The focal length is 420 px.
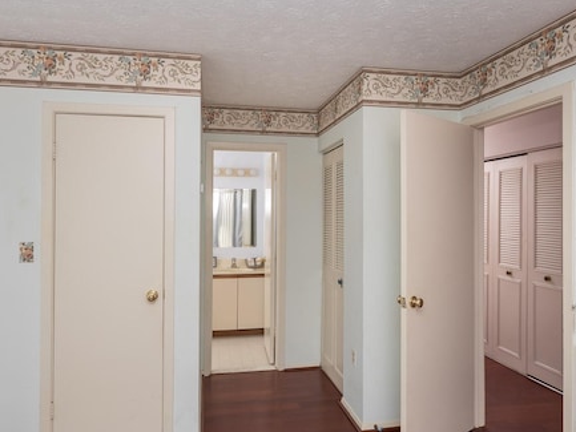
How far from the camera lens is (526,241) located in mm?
3709

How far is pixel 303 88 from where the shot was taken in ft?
10.2

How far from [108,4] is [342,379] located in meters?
2.85

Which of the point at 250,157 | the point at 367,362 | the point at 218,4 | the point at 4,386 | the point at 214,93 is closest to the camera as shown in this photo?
the point at 218,4

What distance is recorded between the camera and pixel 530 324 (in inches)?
143

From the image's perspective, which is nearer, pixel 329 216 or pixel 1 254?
pixel 1 254

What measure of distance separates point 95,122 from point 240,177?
2993 mm

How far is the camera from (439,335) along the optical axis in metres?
2.41

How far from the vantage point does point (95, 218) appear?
236 cm

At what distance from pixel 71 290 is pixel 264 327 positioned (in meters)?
2.87

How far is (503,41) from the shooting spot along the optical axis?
2305 millimetres

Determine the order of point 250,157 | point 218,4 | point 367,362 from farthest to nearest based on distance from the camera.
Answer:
1. point 250,157
2. point 367,362
3. point 218,4

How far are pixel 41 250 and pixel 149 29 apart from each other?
1323mm

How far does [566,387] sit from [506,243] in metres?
2.20

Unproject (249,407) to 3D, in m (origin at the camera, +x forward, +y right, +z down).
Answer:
(3.03, -0.28, 1.42)

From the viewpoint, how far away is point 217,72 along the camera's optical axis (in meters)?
2.79

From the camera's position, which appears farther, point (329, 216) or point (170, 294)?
point (329, 216)

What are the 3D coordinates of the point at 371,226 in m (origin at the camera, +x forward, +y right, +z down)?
(2.69, 0.54, 0.07)

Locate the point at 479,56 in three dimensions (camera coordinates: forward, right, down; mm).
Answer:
(2520, 1144, -950)

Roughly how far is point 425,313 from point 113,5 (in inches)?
86.3

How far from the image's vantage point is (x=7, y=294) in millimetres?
2267

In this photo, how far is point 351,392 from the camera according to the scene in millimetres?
2897

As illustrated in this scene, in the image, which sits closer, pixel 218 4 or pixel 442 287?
pixel 218 4
